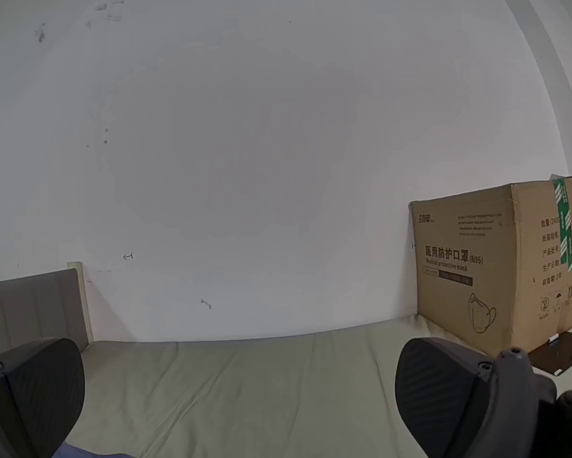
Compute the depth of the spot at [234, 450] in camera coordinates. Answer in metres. roughly 0.47 metres
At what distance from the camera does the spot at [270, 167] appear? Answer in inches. roughly 46 inches
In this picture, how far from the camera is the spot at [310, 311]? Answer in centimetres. roughly 118 centimetres
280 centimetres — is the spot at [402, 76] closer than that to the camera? yes
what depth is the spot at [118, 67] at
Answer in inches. roughly 43 inches
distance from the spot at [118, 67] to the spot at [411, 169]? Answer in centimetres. roughly 151 centimetres
